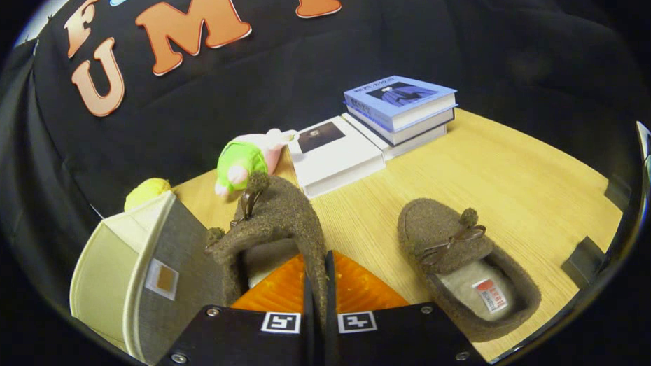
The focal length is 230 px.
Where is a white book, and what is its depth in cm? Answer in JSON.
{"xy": [334, 155], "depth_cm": 44.7}
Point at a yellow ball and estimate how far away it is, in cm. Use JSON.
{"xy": [154, 187], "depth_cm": 48.4}
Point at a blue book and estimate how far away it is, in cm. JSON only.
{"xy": [396, 101], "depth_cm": 41.6}
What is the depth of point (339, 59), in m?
0.70
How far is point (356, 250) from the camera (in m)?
0.27
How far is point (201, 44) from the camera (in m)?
0.57
